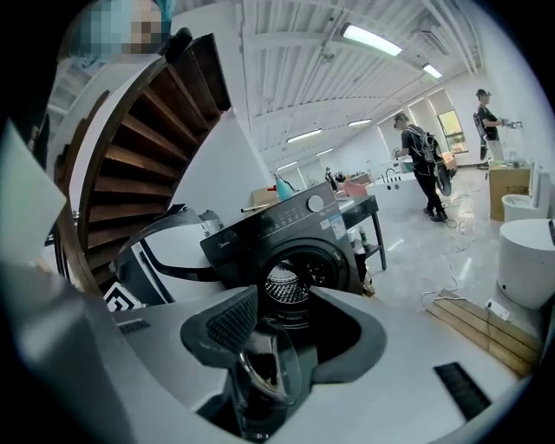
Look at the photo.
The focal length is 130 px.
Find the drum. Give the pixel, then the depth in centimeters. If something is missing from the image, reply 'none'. x=290, y=282, 96 centimetres
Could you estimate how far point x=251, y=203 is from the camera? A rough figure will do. 193 centimetres.
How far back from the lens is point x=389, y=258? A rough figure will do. 131 centimetres.
